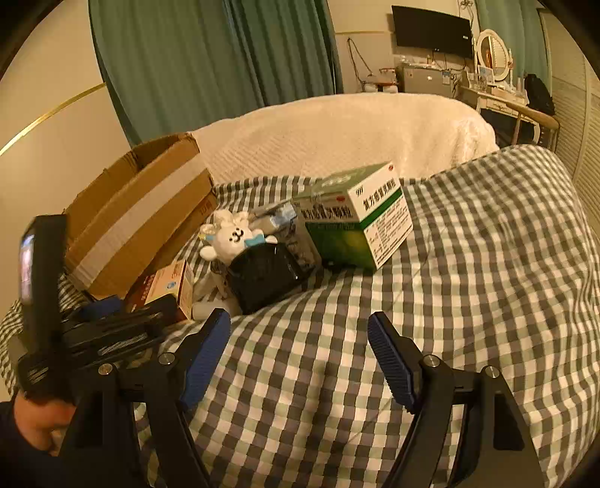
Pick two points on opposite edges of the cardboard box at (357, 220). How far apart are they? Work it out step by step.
True size ≈ 10.5 cm
Endpoints: (310, 235), (407, 206)
Apparent size = √((407 - 310)² + (235 - 206)²) = 101 px
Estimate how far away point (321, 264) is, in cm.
25.7
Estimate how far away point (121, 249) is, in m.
0.222
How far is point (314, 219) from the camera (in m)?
0.223
